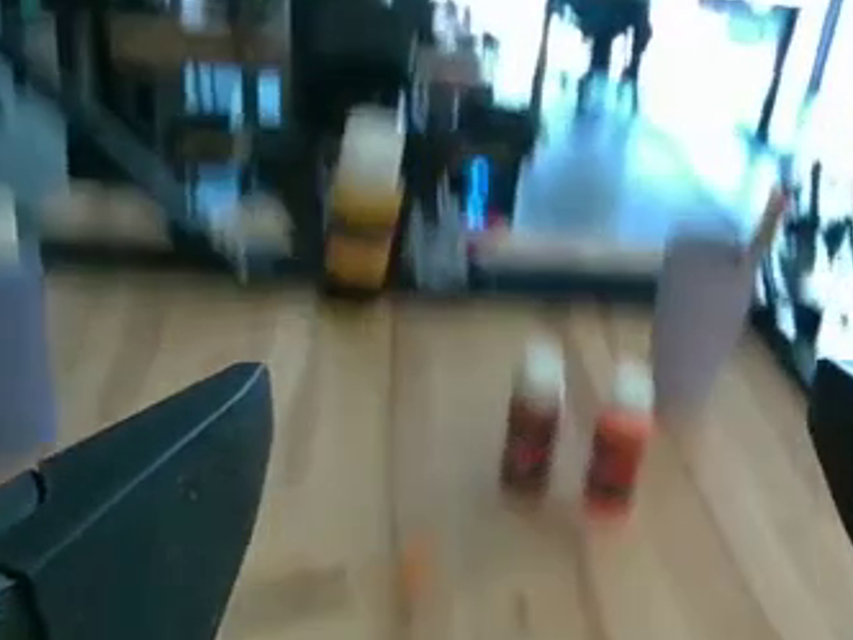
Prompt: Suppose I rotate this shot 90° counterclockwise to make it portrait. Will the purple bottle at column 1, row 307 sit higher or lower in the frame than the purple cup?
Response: Lower.

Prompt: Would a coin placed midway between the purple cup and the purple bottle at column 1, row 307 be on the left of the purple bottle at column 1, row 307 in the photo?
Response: No.

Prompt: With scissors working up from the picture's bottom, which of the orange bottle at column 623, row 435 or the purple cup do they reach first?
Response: The orange bottle.

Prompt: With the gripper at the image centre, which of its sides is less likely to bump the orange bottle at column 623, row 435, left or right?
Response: Left.

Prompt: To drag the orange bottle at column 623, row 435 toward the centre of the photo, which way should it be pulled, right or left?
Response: Left.

